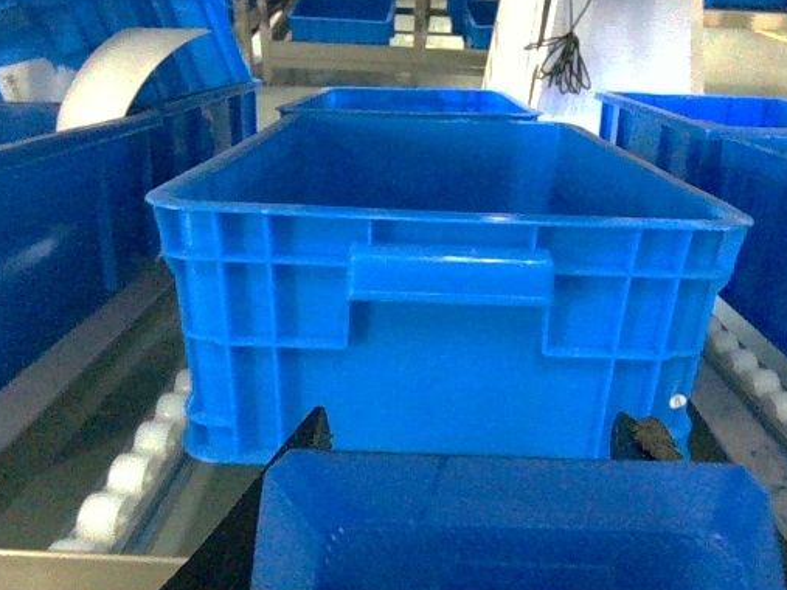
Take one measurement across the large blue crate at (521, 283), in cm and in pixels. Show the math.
Real span ≈ 29.1 cm
Endpoints: (179, 290), (727, 280)
Span in pixels = √((727 - 179)² + (290 - 280)²) = 548 px
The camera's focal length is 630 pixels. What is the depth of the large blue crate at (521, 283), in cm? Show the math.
Depth = focal length × real span / span in pixels = 630 × 29.1 / 548 = 33.5 cm
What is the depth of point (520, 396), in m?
0.36
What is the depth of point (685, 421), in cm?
36.7
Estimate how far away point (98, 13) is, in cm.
68.9
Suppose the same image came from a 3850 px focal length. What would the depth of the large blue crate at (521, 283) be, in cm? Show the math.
Depth = focal length × real span / span in pixels = 3850 × 29.1 / 548 = 204.4 cm
